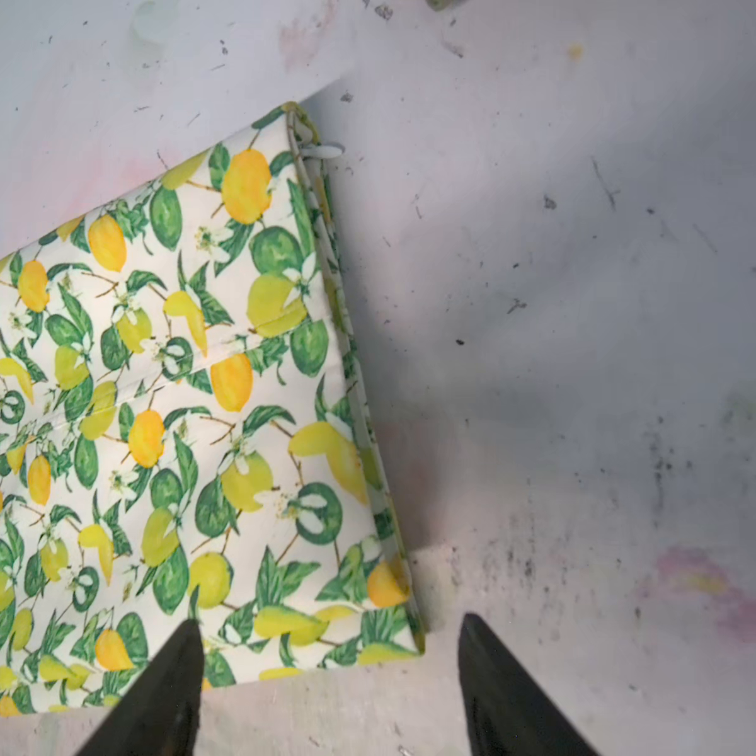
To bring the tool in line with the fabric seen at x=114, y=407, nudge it left.
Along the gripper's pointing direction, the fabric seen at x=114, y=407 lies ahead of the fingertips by 10.4 cm.
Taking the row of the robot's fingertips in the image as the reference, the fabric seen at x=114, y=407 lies above it.
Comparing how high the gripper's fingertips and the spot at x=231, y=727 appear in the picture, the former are higher.
